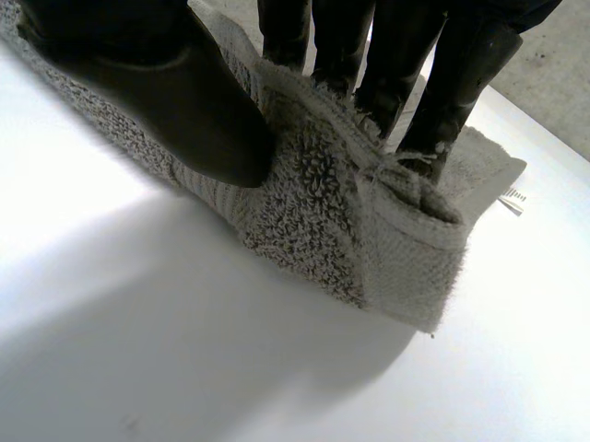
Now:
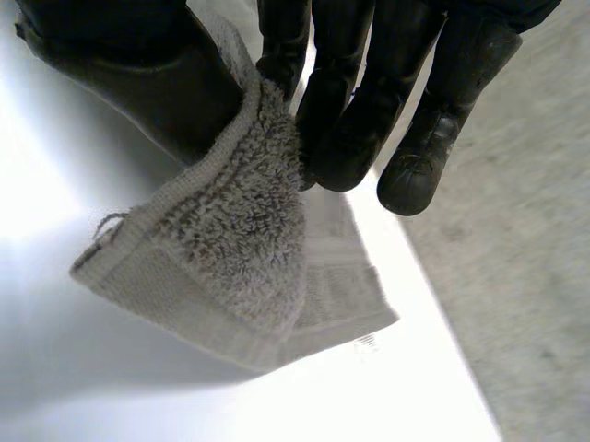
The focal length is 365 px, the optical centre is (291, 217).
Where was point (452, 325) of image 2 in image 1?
[568, 142]
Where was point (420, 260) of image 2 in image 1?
[513, 100]
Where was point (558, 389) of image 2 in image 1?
out of view
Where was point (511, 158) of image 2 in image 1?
out of view
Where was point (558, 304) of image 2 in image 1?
out of view
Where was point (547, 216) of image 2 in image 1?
out of view
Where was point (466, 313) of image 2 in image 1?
[578, 124]
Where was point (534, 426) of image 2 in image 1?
out of view
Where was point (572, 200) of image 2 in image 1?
out of view
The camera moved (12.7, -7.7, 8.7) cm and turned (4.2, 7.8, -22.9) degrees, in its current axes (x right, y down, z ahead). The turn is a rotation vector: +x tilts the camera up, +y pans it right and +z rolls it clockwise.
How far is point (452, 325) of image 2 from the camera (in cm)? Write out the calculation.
Match in image 1: (568, 142)
Lens distortion: small
With the camera's turn undone = (568, 142) rotated by (-4.2, -7.8, 22.9) degrees = (499, 268)
Shift in y = 268 - 325 = -57 px
Pixels from centre = 268 - 217 = 51 px
Depth = (focal length * move down - pixels from centre * move ahead) / shift = (365 * (-7.7) - 51 * 8.7) / (-57) = (-2810.5 - 443.7) / (-57) = -3254.2 / (-57) = 57.1 cm
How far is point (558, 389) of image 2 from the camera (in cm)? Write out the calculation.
Match in image 1: out of view, so can't triangulate
Estimated depth: about 48.3 cm
